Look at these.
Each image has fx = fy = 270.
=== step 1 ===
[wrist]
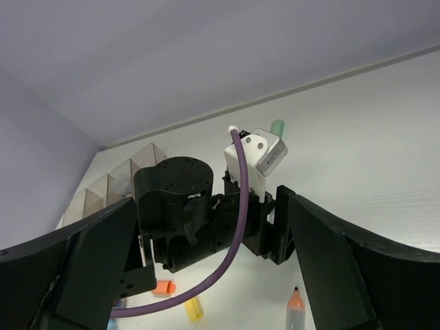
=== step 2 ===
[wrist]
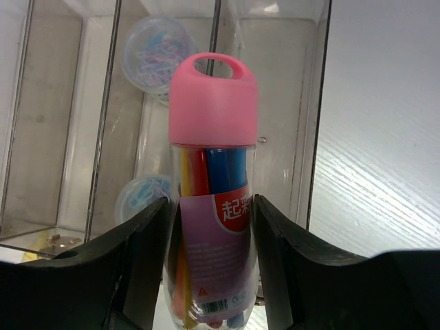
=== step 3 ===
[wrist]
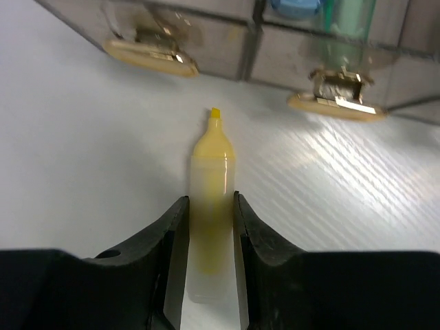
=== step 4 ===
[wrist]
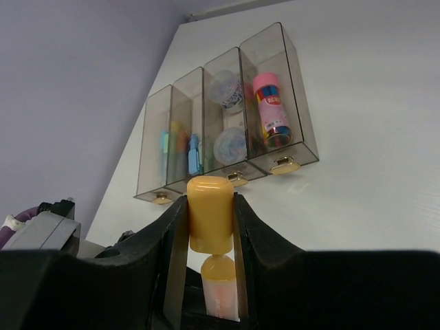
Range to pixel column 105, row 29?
Maybe 619 mm.
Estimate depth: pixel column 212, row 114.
About 477 mm from the camera.
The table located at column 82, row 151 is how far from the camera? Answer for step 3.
Roughly 150 mm from the viewpoint.
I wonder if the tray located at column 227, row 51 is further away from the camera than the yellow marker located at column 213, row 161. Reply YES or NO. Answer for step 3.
NO
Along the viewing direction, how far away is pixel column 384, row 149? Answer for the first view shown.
Close to 445 mm.
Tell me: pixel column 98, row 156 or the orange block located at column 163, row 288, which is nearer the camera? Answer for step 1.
The orange block located at column 163, row 288, it seems.
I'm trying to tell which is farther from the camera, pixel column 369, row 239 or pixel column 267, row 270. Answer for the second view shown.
pixel column 369, row 239
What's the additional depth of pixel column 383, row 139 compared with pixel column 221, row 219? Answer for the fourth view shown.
Estimated 195 mm.
